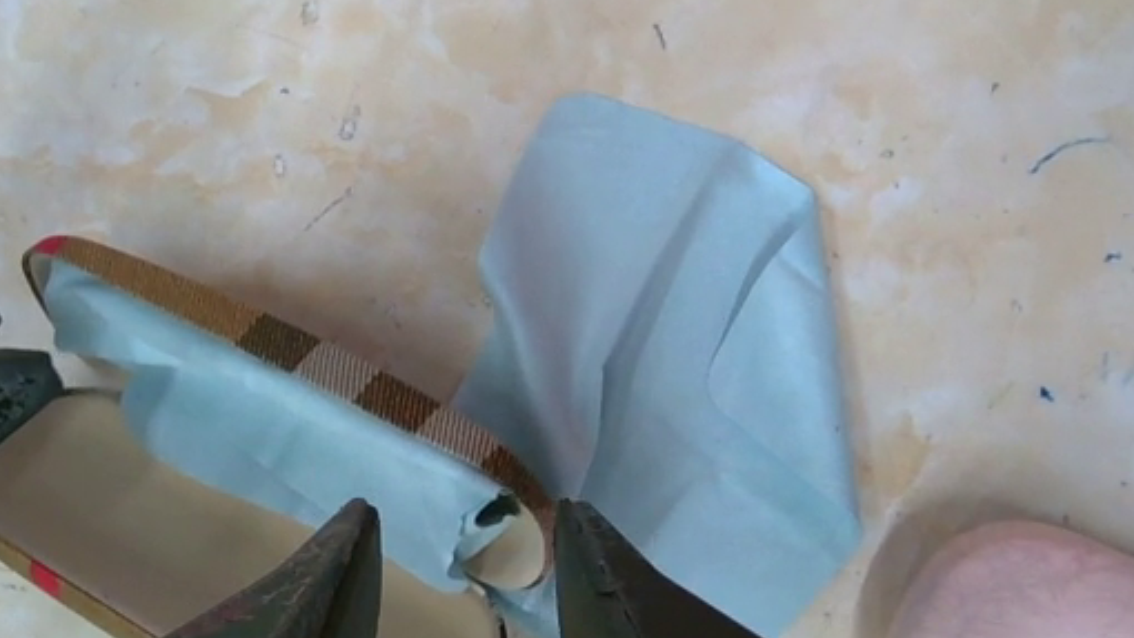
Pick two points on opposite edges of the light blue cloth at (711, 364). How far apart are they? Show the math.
Physical span ~ 10.9 cm
Endpoints: (495, 220), (850, 456)
Span in pixels = sqrt((850 - 495)**2 + (456 - 220)**2) = 426 px
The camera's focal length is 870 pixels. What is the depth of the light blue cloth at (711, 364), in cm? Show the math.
Depth = focal length * physical span / span in pixels = 870 * 10.9 / 426 = 22.3 cm
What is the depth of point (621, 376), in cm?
23.0
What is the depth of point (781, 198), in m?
0.22
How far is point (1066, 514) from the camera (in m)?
0.20
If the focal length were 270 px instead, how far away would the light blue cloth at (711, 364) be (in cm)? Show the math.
Depth = focal length * physical span / span in pixels = 270 * 10.9 / 426 = 6.9 cm
